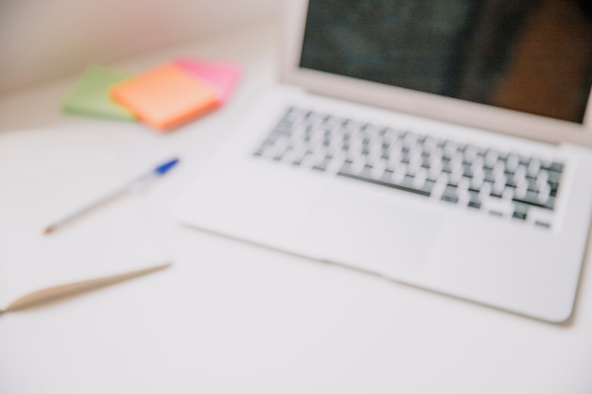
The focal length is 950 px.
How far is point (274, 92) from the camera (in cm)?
89.5
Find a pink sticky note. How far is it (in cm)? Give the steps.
Position in the image: (214, 75)
Edges: (178, 59), (235, 84)
Apparent size = √((235 − 178)² + (84 − 59)²) = 62 px
Real size ≈ 6.3 cm
Distance from the camera = focal length × real size / apparent size = 950 × 6.3 / 62 = 96.5 cm
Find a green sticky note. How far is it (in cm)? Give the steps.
Position in the image: (96, 94)
Edges: (61, 103), (132, 76)
Apparent size = √((132 − 61)² + (103 − 76)²) = 76 px
Real size ≈ 7.3 cm
Distance from the camera = focal length × real size / apparent size = 950 × 7.3 / 76 = 91.2 cm
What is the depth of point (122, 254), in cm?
74.8
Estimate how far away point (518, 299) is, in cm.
71.6
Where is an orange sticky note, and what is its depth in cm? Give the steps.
Position in the image: (165, 96)
Edges: (111, 94), (217, 99)
Apparent size = √((217 − 111)² + (99 − 94)²) = 106 px
Real size ≈ 10.0 cm
Distance from the camera = focal length × real size / apparent size = 950 × 10.0 / 106 = 89.6 cm
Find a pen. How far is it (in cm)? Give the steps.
Position in the image: (113, 195)
Edges: (43, 231), (178, 161)
Apparent size = √((178 − 43)² + (231 − 161)²) = 152 px
Real size ≈ 13.1 cm
Distance from the camera = focal length × real size / apparent size = 950 × 13.1 / 152 = 81.9 cm
